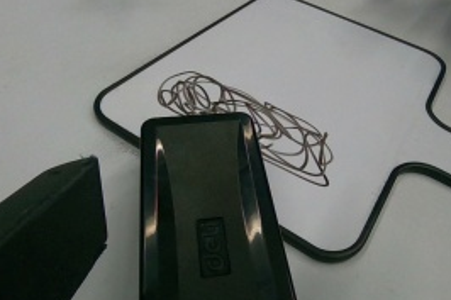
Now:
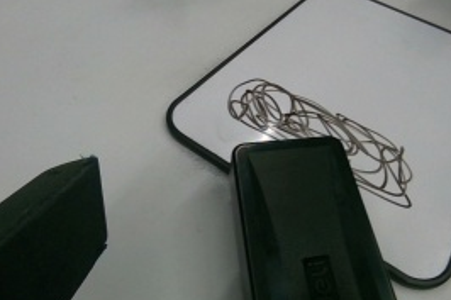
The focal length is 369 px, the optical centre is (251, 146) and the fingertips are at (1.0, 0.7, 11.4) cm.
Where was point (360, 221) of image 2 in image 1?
[260, 188]
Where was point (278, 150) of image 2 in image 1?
[186, 124]
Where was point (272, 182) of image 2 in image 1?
[175, 152]
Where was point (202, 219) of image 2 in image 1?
[118, 197]
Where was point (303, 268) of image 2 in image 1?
[195, 228]
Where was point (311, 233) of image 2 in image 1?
[208, 197]
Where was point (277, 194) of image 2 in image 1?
[179, 162]
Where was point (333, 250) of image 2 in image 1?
[228, 212]
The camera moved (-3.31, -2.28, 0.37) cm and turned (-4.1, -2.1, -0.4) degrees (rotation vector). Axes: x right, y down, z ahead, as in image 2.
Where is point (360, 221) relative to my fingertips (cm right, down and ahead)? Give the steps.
Same point in image 1: (260, 188)
Lens distortion: small
With the camera's turn undone = (260, 188) rotated by (4.1, 2.1, 0.4) degrees = (273, 162)
Shift in x = 273 − 360 = -87 px
Pixels from centre = 273 − 251 = 22 px
Depth = (focal length × move right − pixels from centre × move ahead) / shift = (369 × (-3.31) − 22 × 0.37) / (-87) = (-1221.39 − 8.14) / (-87) = -1229.53 / (-87) = 14.1 cm
Right of the camera = (x − centre x) × depth / focal length = (360 − 251) × 14.1 / 369 = 4.2 cm
Down from the camera = (y − centre y) × depth / focal length = (221 − 146) × 14.1 / 369 = 2.9 cm
Offset = (right, down, depth) − fingertips = (4.2, 2.9, 14.1) − (1.0, 0.7, 11.4) = (3.2, 2.2, 2.7) cm
Would the fingertips close on that exact spot? no
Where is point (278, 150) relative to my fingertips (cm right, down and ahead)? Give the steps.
Same point in image 1: (186, 124)
Lens distortion: small
With the camera's turn undone = (186, 124) rotated by (4.1, 2.1, 0.4) degrees = (200, 97)
Shift in x = 200 − 278 = -78 px
Pixels from centre = 200 − 251 = -51 px
Depth = (focal length × move right − pixels from centre × move ahead) / shift = (369 × (-3.31) − (-51) × 0.37) / (-78) = (-1221.39 − (-18.87)) / (-78) = -1202.52 / (-78) = 15.4 cm
Right of the camera = (x − centre x) × depth / focal length = (278 − 251) × 15.4 / 369 = 1.1 cm
Down from the camera = (y − centre y) × depth / focal length = (150 − 146) × 15.4 / 369 = 0.2 cm
Offset = (right, down, depth) − fingertips = (1.1, 0.2, 15.4) − (1.0, 0.7, 11.4) = (0.1, -0.5, 4.0) cm
Would the fingertips close on that exact spot? no
